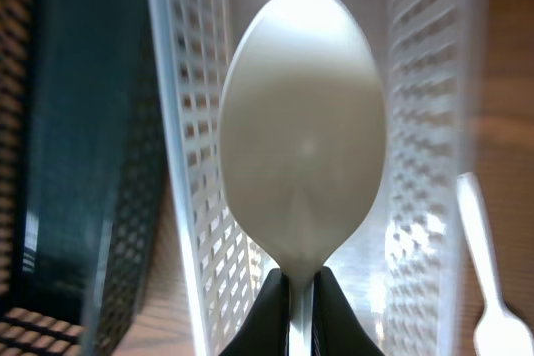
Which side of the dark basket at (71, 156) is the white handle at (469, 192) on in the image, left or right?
right

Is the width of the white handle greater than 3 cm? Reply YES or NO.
NO

